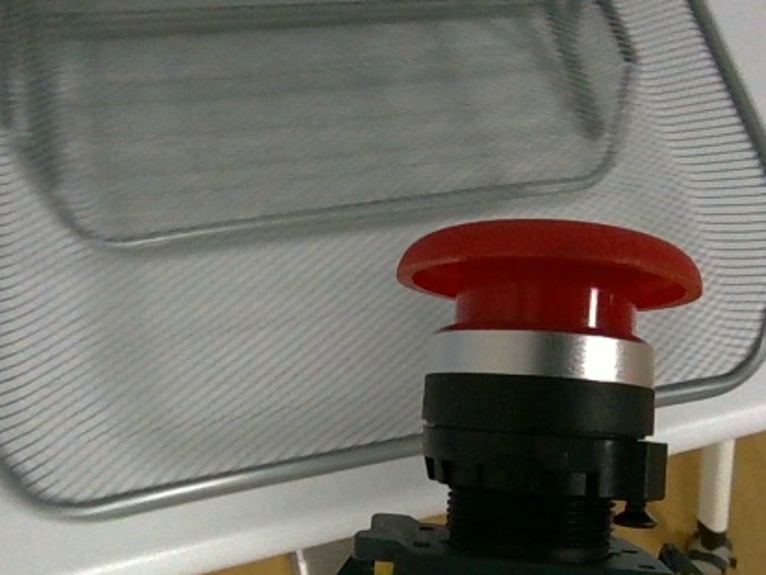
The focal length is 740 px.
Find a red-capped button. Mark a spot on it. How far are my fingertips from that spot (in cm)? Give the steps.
Where the fingertips would meet: at (504, 541), depth ≈ 10.2 cm
Red-capped button: at (577, 277), depth ≈ 8.3 cm
Forward = object depth − fingertip depth = 8.3 − 10.2 = -1.9 cm
Right of the fingertips ≈ 0.7 cm
Down from the fingertips ≈ -3.4 cm
Distance = √(forward² + right² + down²) = √((-1.9)² + 0.7² + (-3.4)²) = 4.0 cm
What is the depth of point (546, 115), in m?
0.386
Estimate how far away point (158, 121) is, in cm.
35.3
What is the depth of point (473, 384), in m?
0.084
